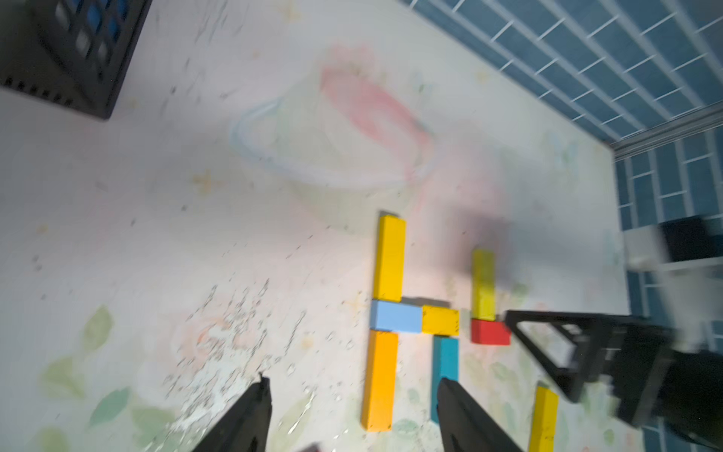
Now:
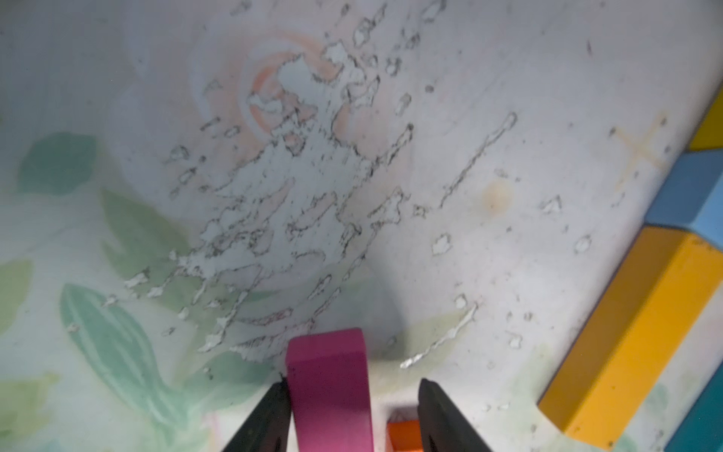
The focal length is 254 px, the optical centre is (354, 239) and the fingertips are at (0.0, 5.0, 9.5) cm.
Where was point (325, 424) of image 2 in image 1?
out of view
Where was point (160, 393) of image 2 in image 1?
out of view
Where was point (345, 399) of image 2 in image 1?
out of view
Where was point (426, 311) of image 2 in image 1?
[292, 401]
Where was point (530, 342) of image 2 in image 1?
[345, 394]
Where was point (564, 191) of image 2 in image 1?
[333, 328]
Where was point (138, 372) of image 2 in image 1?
out of view
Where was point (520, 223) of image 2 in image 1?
[321, 347]
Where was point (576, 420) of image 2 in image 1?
[369, 422]
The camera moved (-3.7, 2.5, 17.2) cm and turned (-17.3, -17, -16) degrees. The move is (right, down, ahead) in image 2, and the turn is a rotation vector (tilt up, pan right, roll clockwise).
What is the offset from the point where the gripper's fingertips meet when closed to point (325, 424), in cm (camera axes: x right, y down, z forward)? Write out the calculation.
In image 1: out of view, so can't triangulate
Depth by eye ≈ 9.2 cm
Right of the camera ≈ -1.0 cm
Down from the camera ≈ 6.2 cm
Offset = (right, down, depth) - fingertips = (-1.0, 6.2, 9.2) - (0.0, 5.0, 9.5) = (-1.0, 1.2, -0.3) cm
Between the fingers? yes
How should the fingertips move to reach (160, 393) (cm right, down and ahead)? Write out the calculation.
In image 1: out of view, so can't triangulate
Depth by eye ≈ 9.7 cm
Right of the camera ≈ -7.4 cm
Down from the camera ≈ 5.5 cm
Offset = (right, down, depth) - fingertips = (-7.4, 5.5, 9.7) - (0.0, 5.0, 9.5) = (-7.4, 0.5, 0.2) cm
Between the fingers? no
